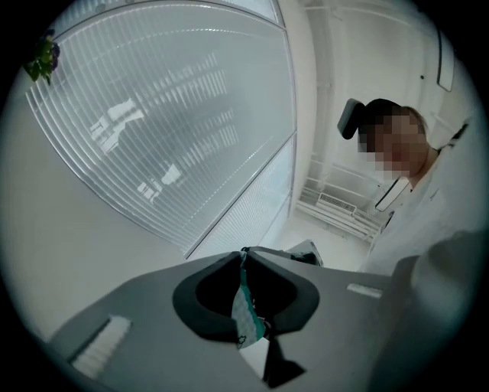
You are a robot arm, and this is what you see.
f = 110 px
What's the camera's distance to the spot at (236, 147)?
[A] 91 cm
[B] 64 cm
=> B
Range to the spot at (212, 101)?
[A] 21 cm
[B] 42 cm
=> B
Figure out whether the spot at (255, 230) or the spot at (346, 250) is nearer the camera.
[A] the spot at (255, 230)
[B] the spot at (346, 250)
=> A
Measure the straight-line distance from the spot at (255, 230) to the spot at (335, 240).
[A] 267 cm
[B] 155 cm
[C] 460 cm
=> A
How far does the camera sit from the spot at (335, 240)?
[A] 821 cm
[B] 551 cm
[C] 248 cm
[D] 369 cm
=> C
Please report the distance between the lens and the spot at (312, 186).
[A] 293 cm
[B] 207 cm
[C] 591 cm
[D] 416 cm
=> A
